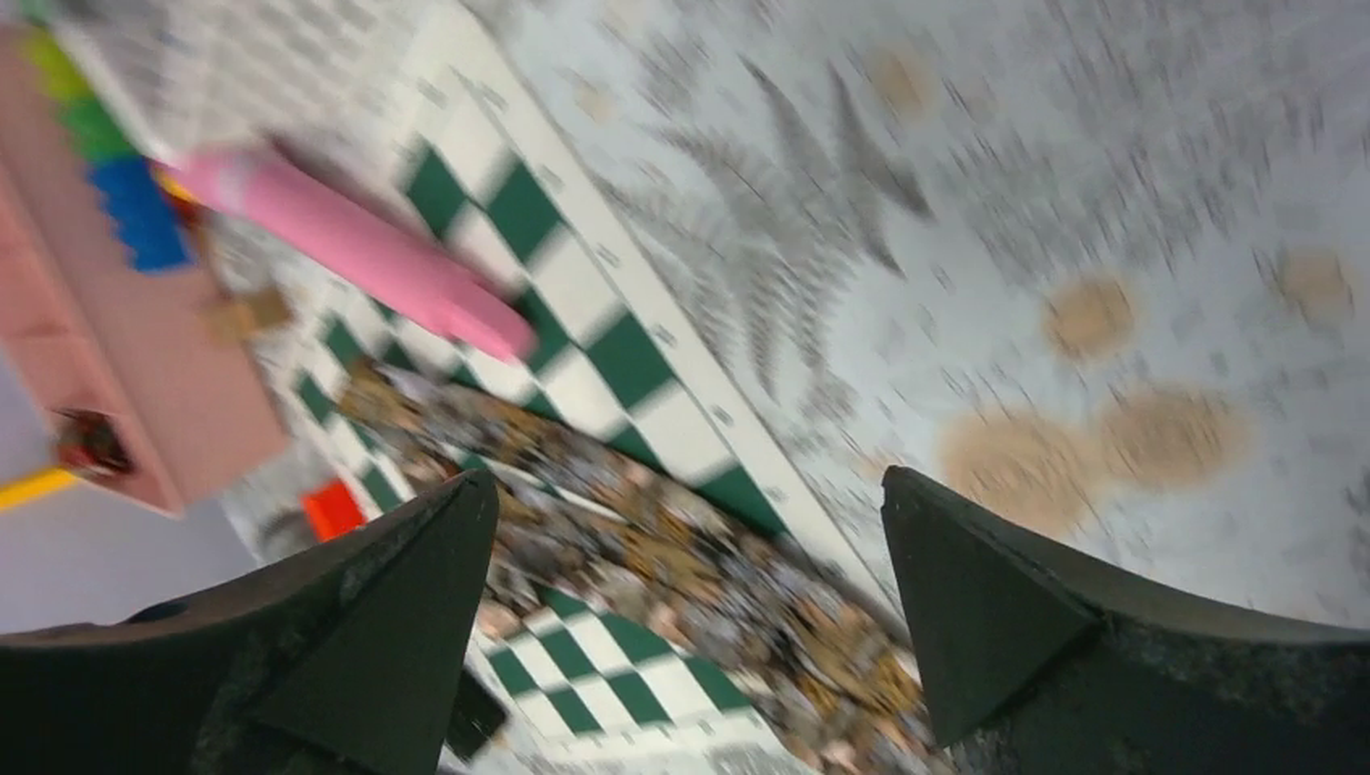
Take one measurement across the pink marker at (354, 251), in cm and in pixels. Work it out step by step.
Actual span ≈ 3.2 cm
Opposite edges: (341, 276), (375, 215)
Apparent span = √((375 − 341)² + (276 − 215)²) = 70 px
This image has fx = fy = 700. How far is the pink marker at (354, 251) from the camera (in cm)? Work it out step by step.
Distance from the camera = focal length × actual span / apparent span = 700 × 3.2 / 70 = 32.0 cm
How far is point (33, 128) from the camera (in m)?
0.378
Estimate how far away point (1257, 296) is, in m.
0.163
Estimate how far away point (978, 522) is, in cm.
10.7
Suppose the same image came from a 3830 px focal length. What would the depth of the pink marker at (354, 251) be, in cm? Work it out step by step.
Distance from the camera = focal length × actual span / apparent span = 3830 × 3.2 / 70 = 175.1 cm
